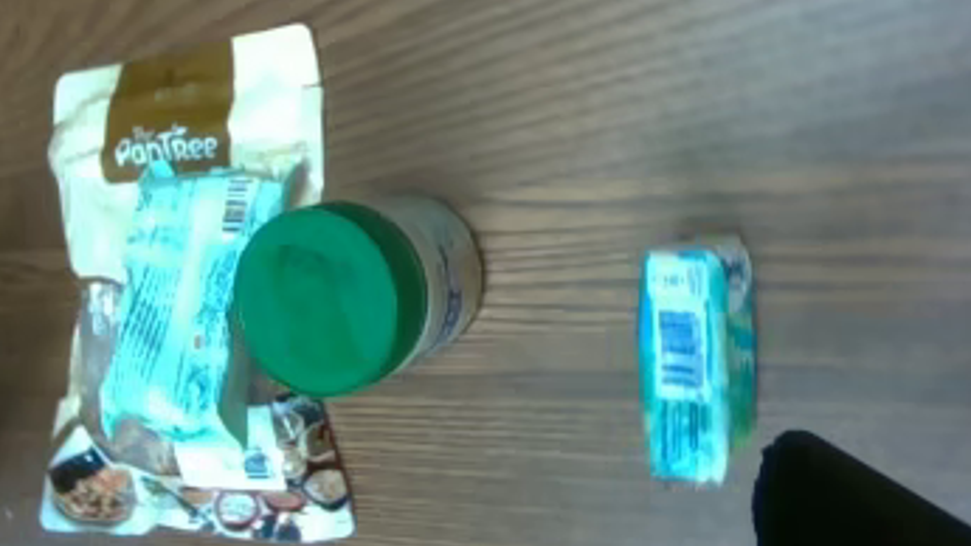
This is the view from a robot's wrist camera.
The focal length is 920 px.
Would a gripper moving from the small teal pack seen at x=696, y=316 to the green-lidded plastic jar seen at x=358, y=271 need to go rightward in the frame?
no
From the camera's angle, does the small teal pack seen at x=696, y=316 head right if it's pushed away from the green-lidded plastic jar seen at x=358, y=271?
yes
